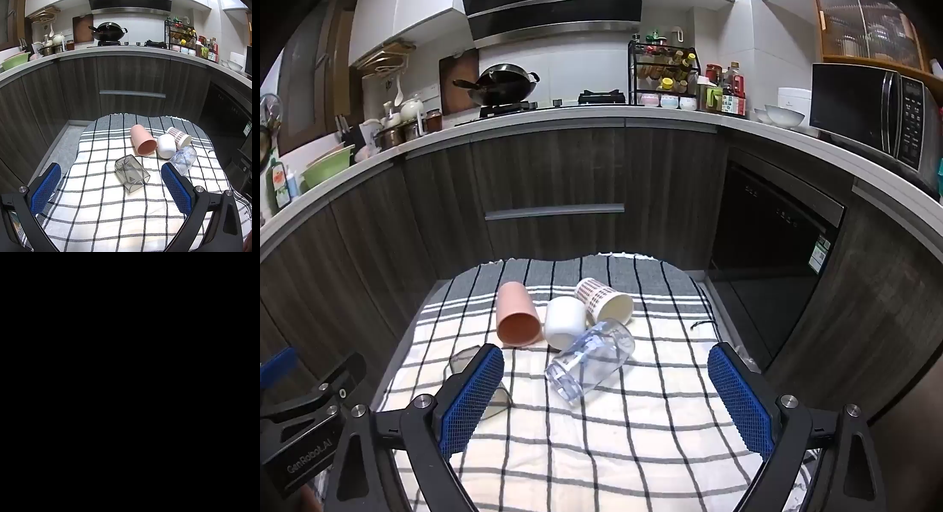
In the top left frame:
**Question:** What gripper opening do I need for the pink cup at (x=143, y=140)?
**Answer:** 70 millimetres.

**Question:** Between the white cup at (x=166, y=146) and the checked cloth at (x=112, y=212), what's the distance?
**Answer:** 260 millimetres.

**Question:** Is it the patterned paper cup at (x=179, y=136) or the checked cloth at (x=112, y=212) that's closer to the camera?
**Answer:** The checked cloth.

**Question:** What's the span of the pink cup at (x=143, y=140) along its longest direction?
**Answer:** 121 millimetres.

